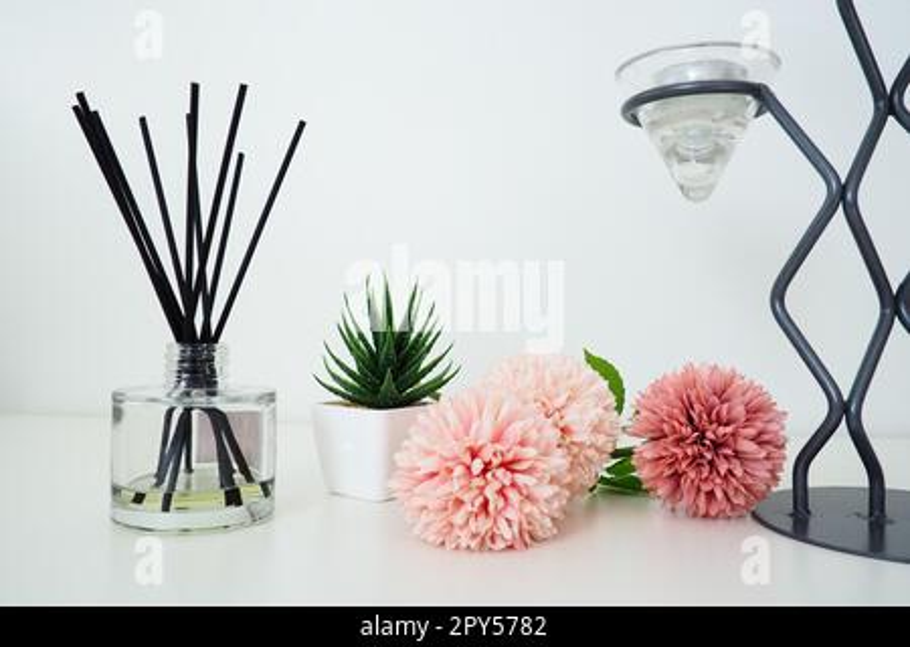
Operator: Find the depth of the pink chrysanthemum bloom near (482, 474). Measure in m. Number only.
Robot: 0.422
Operator: What is the distance between the camera and the reed diffuser near (195, 403) (m)? Number only.
Robot: 0.462
Operator: Guess how far the black reed stick near (187, 278) is from the lens. Measure in m. Number only.
Robot: 0.474
Operator: Where along the depth axis is the spot at (185, 415), counting from the camera (m)? Number only.
Robot: 0.462
Operator: Report the point-to-point distance between the white ceramic pot near (360, 447) and the reed diffuser near (195, 403). Measure in m. Number only.
Robot: 0.093
Operator: Between the black reed stick near (187, 278) and the clear glass diffuser bottle near (193, 447), how far is it (m)? Number only.
Robot: 0.080
